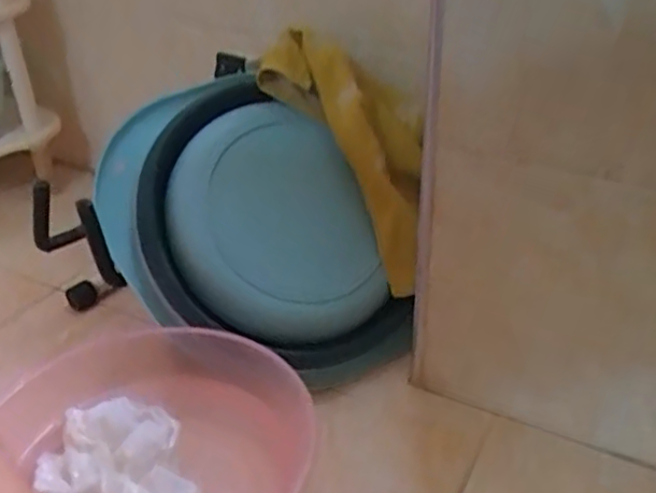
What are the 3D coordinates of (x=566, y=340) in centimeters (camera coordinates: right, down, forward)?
(22.2, 8.8, 63.4)

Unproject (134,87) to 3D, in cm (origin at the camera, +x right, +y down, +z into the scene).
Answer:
(-27.4, -22.5, 96.7)

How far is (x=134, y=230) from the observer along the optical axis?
71.2 cm

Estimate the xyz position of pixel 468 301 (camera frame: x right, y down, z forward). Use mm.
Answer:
(135, 53, 654)

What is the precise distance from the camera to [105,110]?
3.435 feet

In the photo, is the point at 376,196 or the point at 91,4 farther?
the point at 91,4

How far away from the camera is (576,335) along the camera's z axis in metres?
0.625

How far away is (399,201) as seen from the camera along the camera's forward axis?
74.4cm

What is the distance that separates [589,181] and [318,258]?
30.2cm

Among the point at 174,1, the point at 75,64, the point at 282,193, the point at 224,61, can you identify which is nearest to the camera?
the point at 282,193

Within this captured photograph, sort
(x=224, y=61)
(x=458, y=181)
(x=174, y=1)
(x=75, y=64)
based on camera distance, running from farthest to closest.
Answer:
(x=75, y=64) → (x=174, y=1) → (x=224, y=61) → (x=458, y=181)

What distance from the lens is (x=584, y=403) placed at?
2.169 feet

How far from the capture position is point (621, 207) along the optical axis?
1.706ft

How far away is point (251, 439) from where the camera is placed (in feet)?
2.057

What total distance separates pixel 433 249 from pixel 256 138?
0.228 m

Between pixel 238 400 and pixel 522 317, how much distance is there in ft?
0.916

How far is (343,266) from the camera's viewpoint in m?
0.739

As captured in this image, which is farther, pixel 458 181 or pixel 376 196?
pixel 376 196

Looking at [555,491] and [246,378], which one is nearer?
[555,491]

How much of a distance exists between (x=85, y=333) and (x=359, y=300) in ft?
1.126

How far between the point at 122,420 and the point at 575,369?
0.429m

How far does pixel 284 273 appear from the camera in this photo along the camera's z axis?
2.378 ft

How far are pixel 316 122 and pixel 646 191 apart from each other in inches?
14.05
